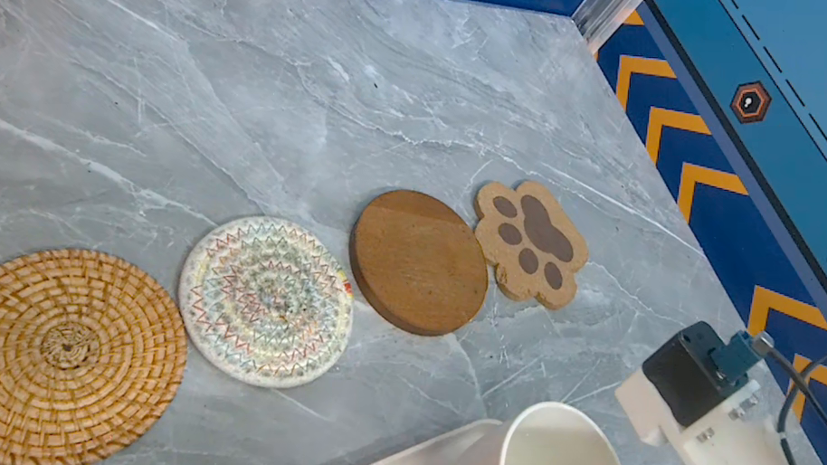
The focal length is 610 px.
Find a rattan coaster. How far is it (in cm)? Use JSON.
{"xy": [56, 342], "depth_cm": 30.2}
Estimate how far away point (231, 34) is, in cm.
46.6
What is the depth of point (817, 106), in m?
0.659
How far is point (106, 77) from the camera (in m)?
0.393
